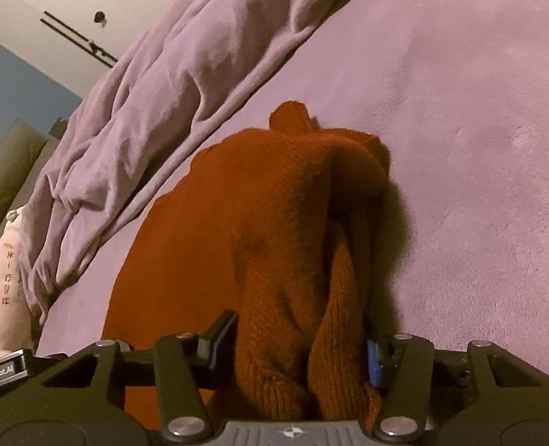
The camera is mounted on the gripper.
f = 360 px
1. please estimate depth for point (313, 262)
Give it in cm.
It's 11.7 centimeters away.
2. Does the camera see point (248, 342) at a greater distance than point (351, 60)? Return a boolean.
false
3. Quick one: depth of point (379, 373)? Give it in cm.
The camera is 8.7 centimeters from point (379, 373).
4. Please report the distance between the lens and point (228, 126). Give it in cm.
Close to 40.2 centimeters.
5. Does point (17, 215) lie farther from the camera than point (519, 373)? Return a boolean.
true
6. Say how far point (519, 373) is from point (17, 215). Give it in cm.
About 123.1 centimeters, straight-line.
